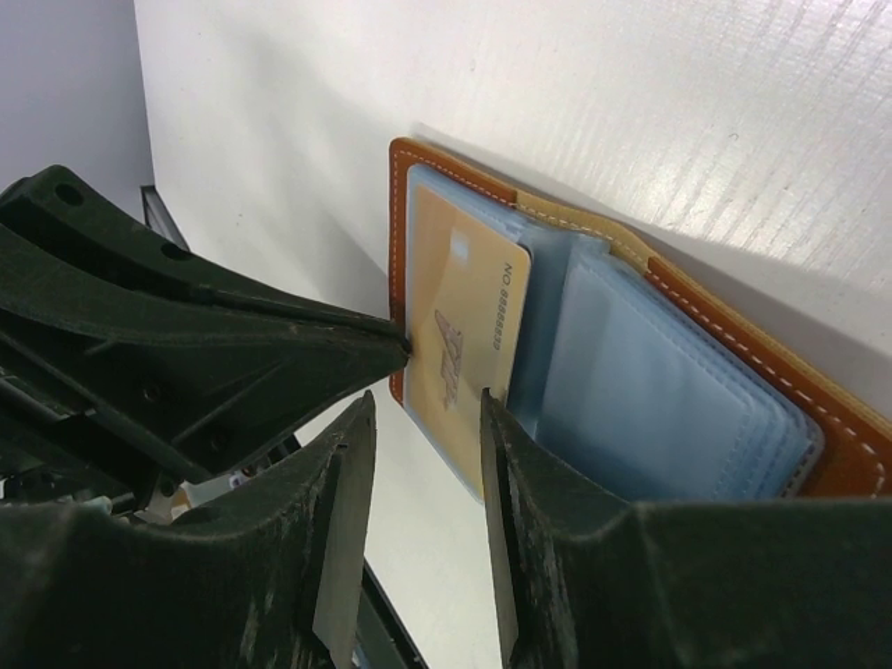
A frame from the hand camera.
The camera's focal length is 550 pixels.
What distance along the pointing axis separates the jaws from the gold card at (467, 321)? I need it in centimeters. approximately 2.0 centimeters
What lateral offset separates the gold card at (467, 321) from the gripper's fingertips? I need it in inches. right 0.4 inches
